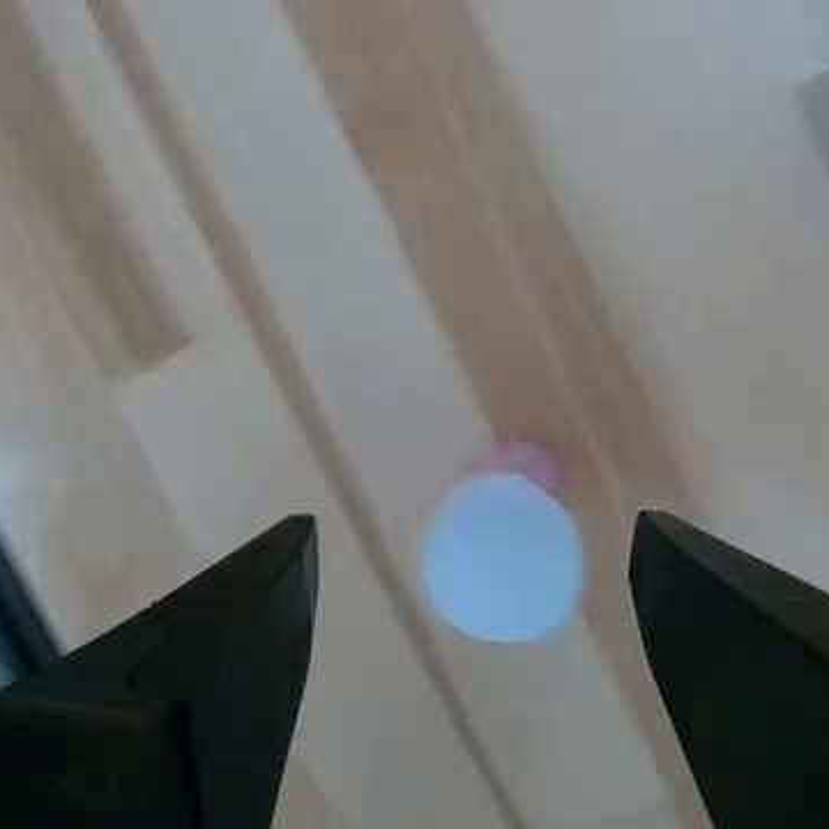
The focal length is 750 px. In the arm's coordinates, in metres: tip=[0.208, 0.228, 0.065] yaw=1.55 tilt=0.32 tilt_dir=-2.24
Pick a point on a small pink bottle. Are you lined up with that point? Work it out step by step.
Small pink bottle: at (503, 553)
Spot straight below the gripper: (499, 512)
Gap right in the image ≈ 0.001 m
Gap up in the image ≈ -0.007 m
Image right, in the arm's axes = (cos(yaw), sin(yaw)) = (cos(1.55), sin(1.55)) = (0.021, 1.000)
Image up, in the arm's axes = (-sin(yaw), cos(yaw)) = (-1.000, 0.021)
Move = gap right × image right + gap up × image up = 0.001 × (0.021, 1.000) + (-0.007) × (-1.000, 0.021) = (0.007, 0.001) m
New position = tip + move = (0.208, 0.228) + (0.007, 0.001) = (0.215, 0.229) m
Length of the move = √(0.007² + 0.001²) = 0.007 m
Lined up (within 0.02 m)? 0.007 < 0.02, so yes
